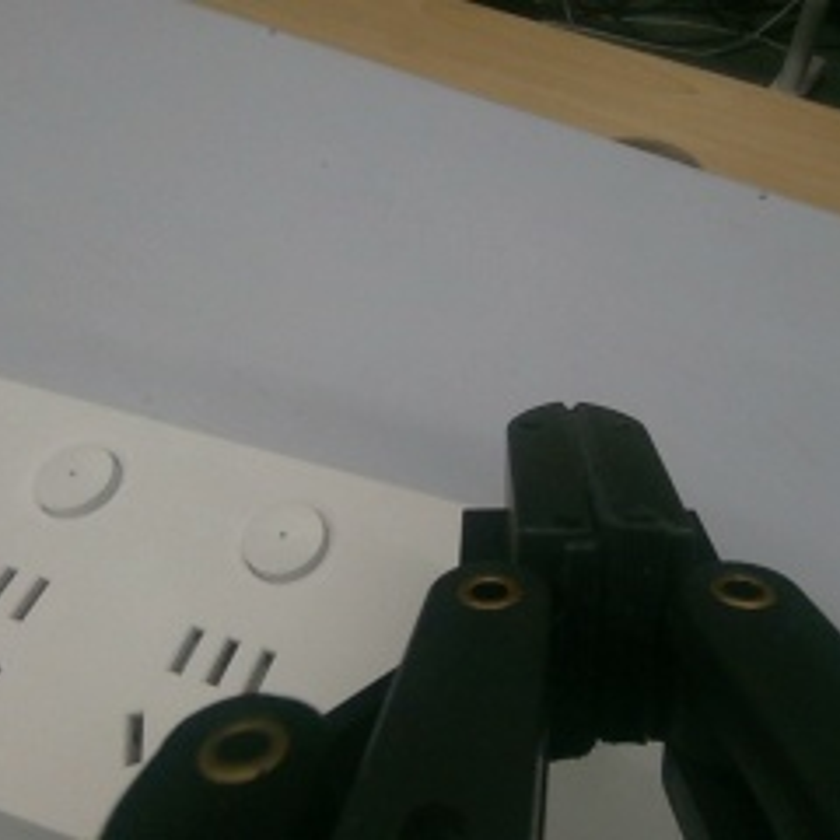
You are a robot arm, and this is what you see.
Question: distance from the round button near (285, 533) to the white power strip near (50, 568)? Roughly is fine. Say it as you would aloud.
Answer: Four centimetres

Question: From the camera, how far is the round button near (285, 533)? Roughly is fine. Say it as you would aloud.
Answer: Thirteen centimetres

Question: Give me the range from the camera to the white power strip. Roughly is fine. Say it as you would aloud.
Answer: Thirteen centimetres

